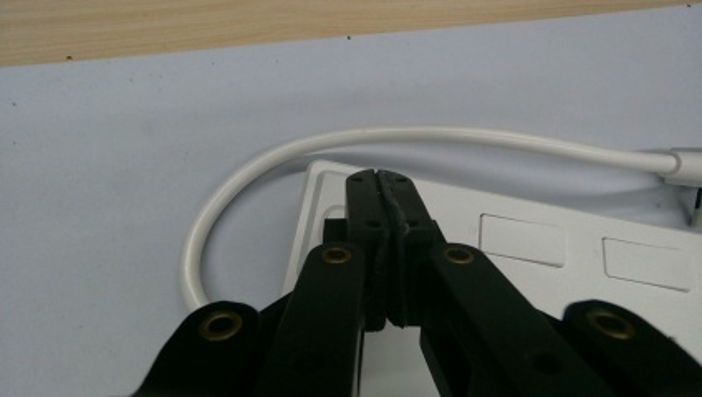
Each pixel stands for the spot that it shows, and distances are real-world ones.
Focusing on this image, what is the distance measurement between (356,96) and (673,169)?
13.1cm

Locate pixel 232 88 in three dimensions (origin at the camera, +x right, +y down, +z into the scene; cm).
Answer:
(-5.5, -5.1, 16.5)

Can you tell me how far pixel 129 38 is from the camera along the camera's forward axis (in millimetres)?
194

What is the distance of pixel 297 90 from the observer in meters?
0.17

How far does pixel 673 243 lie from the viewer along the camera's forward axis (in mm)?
126

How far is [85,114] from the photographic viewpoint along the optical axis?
6.09 inches

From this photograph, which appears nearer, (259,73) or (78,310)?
(78,310)

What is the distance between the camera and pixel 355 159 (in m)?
0.16

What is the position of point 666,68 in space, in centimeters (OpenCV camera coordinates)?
(16.6, -6.9, 18.8)

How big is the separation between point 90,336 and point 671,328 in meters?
0.20

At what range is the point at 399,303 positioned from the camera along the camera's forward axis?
0.08 meters

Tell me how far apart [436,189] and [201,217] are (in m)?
0.09

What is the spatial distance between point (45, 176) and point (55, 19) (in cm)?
10.9

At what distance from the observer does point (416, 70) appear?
17.6 cm

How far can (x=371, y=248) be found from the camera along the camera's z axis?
0.08 metres

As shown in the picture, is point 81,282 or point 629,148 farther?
point 629,148

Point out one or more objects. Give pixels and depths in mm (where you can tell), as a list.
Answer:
- cable [274,162]
- power strip [530,248]: 122 mm
